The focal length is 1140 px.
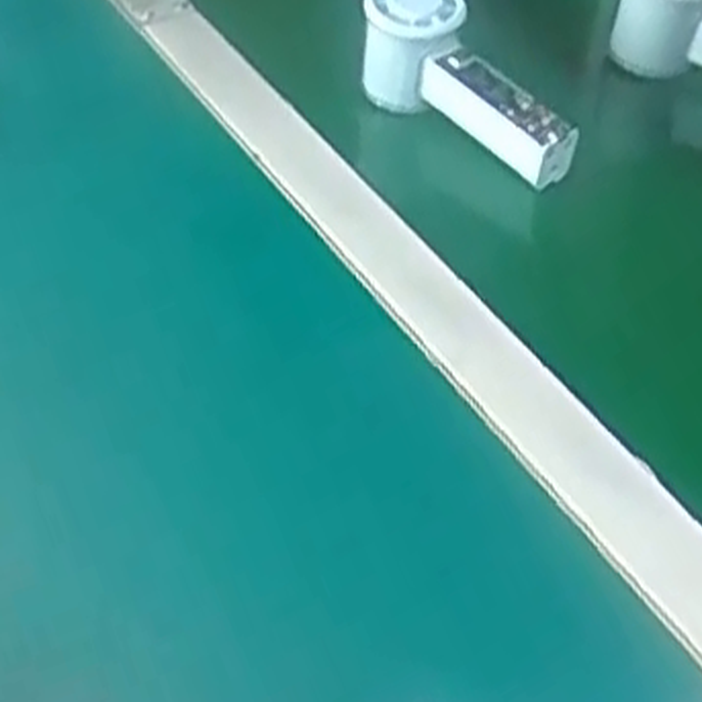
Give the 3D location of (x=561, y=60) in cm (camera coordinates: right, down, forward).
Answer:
(18.9, -26.0, 104.7)

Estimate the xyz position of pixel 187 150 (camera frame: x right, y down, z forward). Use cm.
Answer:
(-8.7, -10.6, 61.3)

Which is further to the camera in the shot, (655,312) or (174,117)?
(655,312)

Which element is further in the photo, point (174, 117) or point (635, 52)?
point (635, 52)

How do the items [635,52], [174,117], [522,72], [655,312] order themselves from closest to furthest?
[174,117], [635,52], [655,312], [522,72]

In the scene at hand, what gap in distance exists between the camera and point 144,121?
659mm

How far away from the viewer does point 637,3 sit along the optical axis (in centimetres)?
68.6

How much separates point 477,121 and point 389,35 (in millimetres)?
80

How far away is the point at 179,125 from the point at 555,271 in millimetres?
372

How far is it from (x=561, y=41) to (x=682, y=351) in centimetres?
30.1

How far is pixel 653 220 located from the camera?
880mm

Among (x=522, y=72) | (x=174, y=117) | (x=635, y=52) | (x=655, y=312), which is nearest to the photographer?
(x=174, y=117)

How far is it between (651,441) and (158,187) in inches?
22.22

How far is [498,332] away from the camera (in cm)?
52.8

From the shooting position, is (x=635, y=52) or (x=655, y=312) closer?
(x=635, y=52)

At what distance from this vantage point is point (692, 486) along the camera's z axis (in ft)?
3.36

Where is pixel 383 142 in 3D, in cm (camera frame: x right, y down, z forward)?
(2.0, -12.6, 69.9)

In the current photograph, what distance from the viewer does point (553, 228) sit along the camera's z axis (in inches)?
33.99

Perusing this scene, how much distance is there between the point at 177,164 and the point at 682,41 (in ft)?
1.03

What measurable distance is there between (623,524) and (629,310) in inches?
19.55

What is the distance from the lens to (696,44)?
2.234ft

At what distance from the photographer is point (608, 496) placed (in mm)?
469

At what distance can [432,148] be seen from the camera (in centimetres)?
66.3
